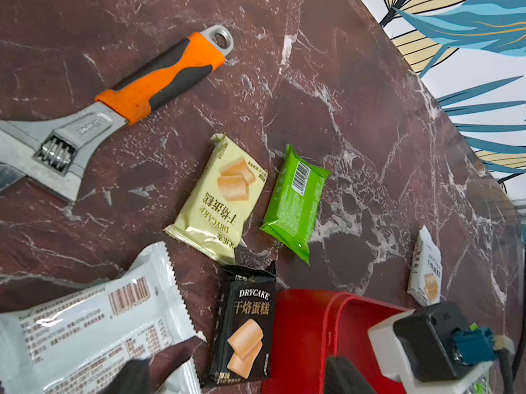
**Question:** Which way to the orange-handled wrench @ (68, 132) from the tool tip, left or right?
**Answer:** left

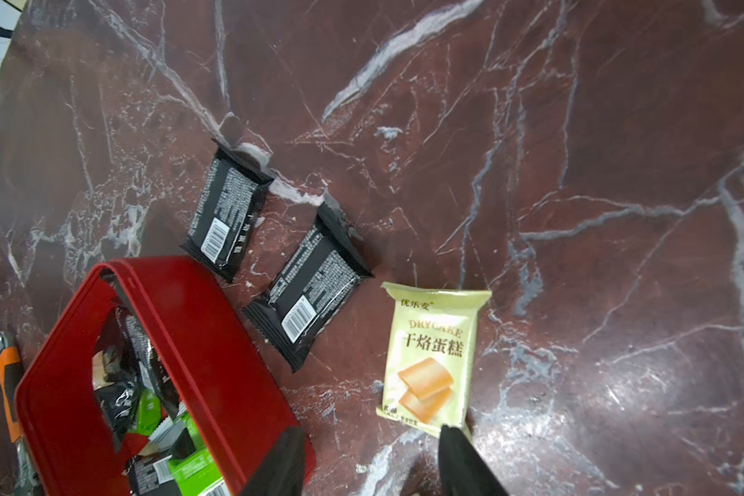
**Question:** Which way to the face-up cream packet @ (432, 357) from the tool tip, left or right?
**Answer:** right

